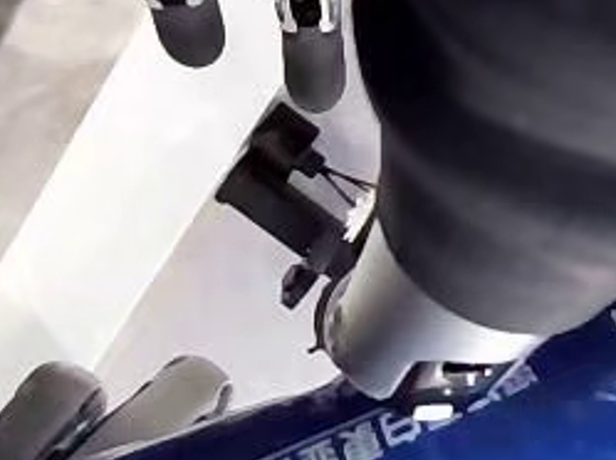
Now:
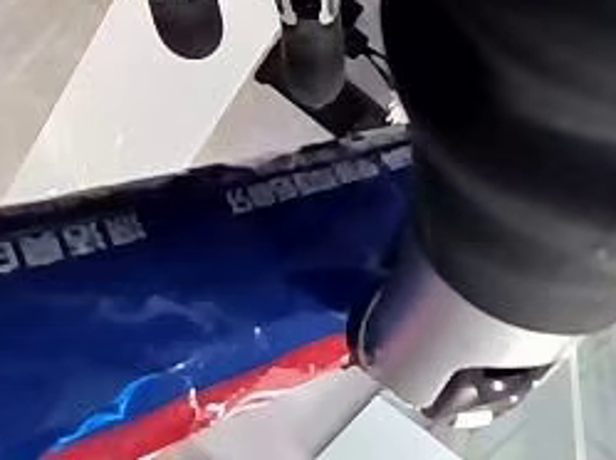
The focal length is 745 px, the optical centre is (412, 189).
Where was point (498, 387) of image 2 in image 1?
on the gripper
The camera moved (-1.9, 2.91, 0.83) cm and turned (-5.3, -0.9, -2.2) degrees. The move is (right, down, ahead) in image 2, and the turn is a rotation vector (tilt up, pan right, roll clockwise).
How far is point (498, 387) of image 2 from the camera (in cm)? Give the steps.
Match in image 1: it moves with the camera, so can't triangulate
Estimated depth: about 10.3 cm
